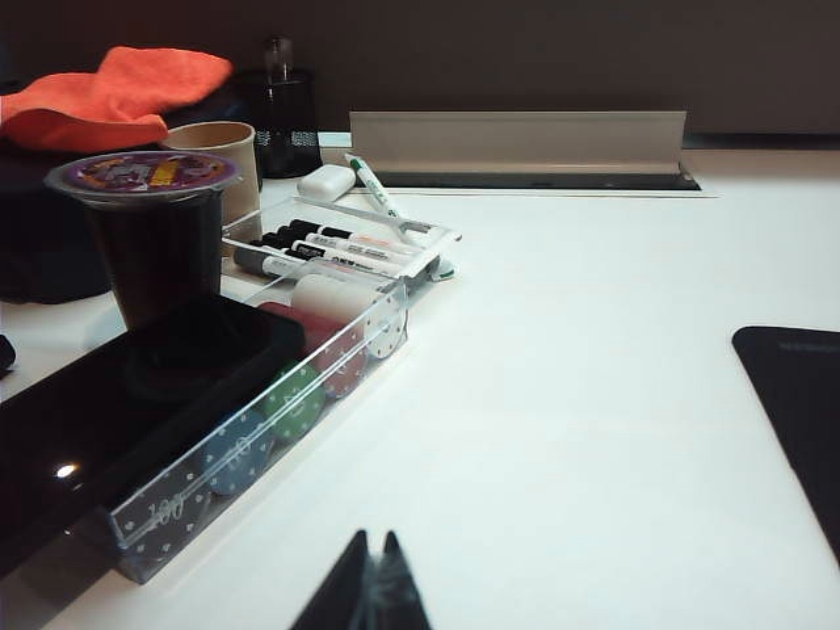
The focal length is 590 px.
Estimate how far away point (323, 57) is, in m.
0.661
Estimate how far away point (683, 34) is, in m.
0.623
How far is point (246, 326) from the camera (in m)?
0.290
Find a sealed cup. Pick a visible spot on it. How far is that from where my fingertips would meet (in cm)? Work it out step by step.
Where the fingertips would meet: pixel (372, 555), depth ≈ 9.5 cm
Sealed cup: pixel (151, 230), depth ≈ 29.5 cm
Forward = object depth − fingertip depth = 29.5 − 9.5 = 20.0 cm
Right of the fingertips ≈ -12.9 cm
Down from the fingertips ≈ -8.1 cm
Distance = √(forward² + right² + down²) = √(20.0² + (-12.9)² + (-8.1)²) = 25.1 cm
